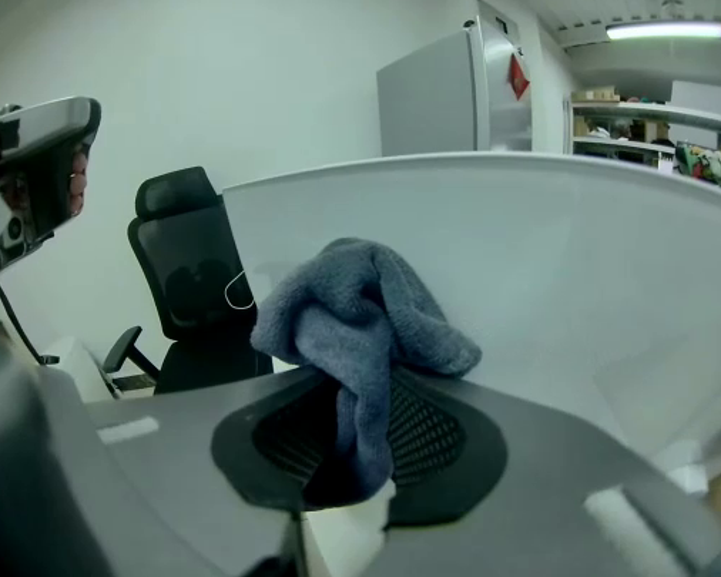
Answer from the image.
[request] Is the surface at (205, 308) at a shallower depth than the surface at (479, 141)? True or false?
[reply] False
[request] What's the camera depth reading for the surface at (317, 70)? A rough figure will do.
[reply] About 0.69 meters.
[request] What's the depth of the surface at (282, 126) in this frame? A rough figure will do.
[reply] The depth is 0.78 meters.
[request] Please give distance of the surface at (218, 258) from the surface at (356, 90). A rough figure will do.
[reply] I get 1.05 meters.
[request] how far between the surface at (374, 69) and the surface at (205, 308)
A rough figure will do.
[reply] Around 1.45 meters.
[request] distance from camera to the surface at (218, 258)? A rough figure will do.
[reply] 0.84 meters.
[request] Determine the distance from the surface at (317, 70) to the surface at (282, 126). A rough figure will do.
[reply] I'd say 0.33 meters.
